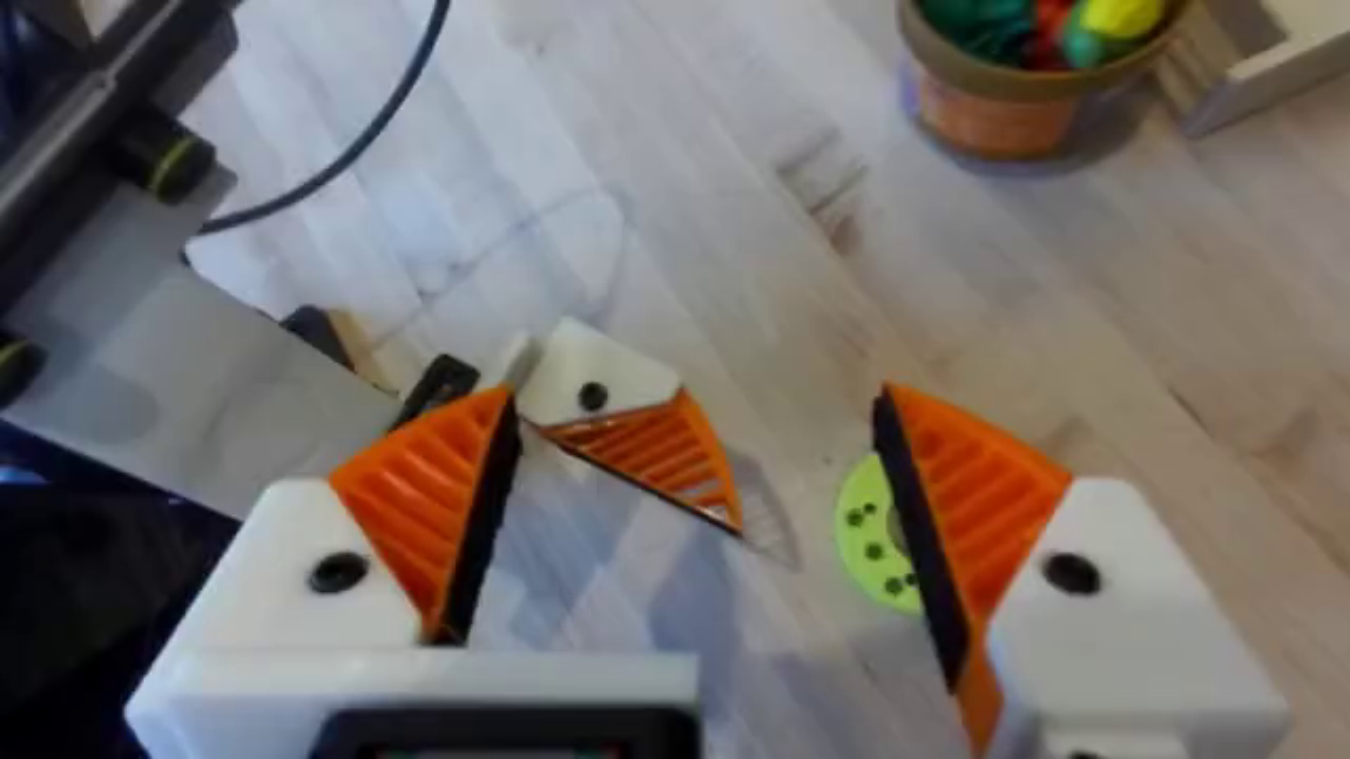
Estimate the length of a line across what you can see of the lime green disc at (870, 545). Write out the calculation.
Actual span ≈ 6.8 cm
Endpoints: (850, 473), (888, 605)
Apparent span = √((888 − 850)² + (605 − 473)²) = 137 px
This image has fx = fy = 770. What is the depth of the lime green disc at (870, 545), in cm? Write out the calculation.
Distance = focal length × actual span ÷ apparent span = 770 × 6.8 ÷ 137 = 38.2 cm
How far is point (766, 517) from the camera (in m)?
0.427
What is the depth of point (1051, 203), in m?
0.437
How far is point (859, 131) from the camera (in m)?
0.470
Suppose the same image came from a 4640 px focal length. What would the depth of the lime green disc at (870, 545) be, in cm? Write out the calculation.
Distance = focal length × actual span ÷ apparent span = 4640 × 6.8 ÷ 137 = 230.3 cm
